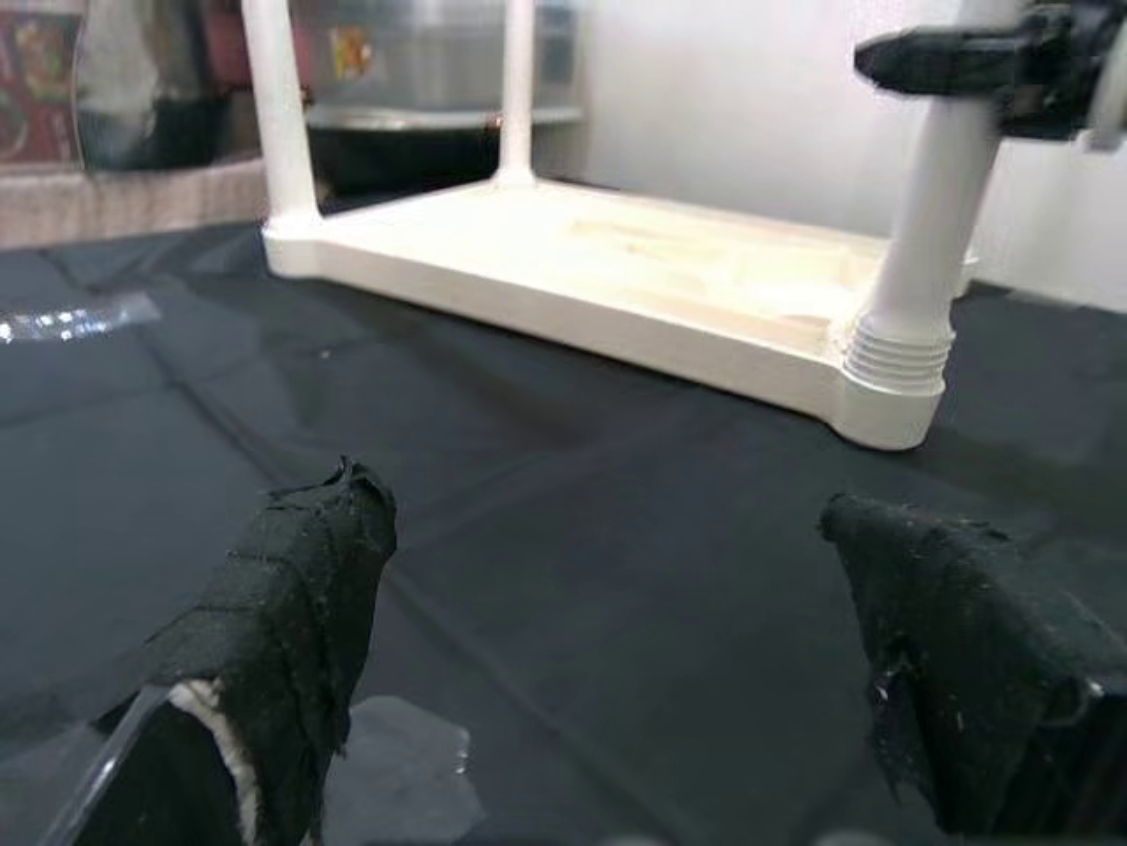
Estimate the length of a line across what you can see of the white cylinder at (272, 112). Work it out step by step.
True span ≈ 3.2 cm
Edges: (257, 115), (301, 109)
Apparent span = sqrt((301 - 257)^2 + (115 - 109)^2) = 44 px
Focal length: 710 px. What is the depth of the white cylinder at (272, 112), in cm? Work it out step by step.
Depth = focal length * true span / apparent span = 710 * 3.2 / 44 = 51.6 cm
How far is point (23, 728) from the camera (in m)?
0.207
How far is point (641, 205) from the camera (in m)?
0.720
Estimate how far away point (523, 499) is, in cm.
32.5
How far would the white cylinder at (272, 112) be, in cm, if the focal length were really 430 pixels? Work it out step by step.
Depth = focal length * true span / apparent span = 430 * 3.2 / 44 = 31.3 cm
